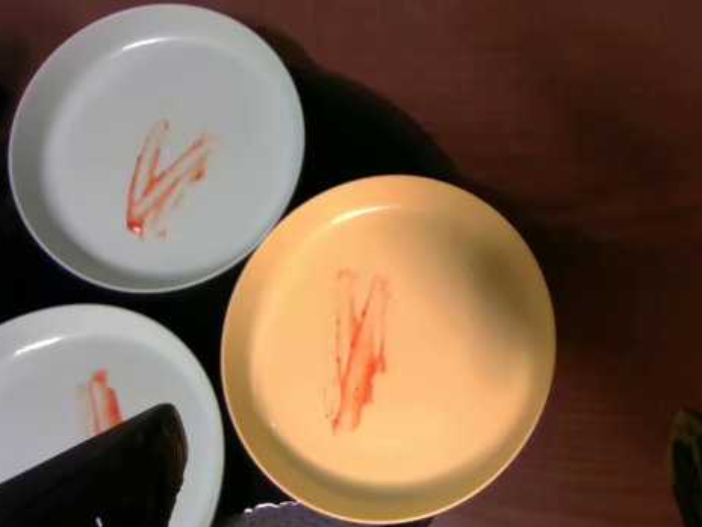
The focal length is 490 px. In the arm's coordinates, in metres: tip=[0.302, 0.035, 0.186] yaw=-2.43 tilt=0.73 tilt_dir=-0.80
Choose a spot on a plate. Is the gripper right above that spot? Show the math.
Plate: pixel (158, 141)
Going straight down, the gripper lands at: (439, 433)
Offset right in the image ≈ -0.181 m
Offset up in the image ≈ 0.176 m
Image right, in the arm's axes = (cos(yaw), sin(yaw)) = (cos(-2.43), sin(-2.43)) = (-0.757, -0.653)
Image up, in the arm's axes = (-sin(yaw), cos(yaw)) = (0.653, -0.757)
Move = offset right · image right + offset up · image up = -0.181 · (-0.757, -0.653) + 0.176 · (0.653, -0.757) = (0.252, -0.015) m
Target = tip + move = (0.302, 0.035) + (0.252, -0.015) = (0.554, 0.020) m
Distance to move = √(0.252² + (-0.015)²) = 0.252 m
Lined up (within 0.02 m)? 0.252 ≥ 0.02, so no
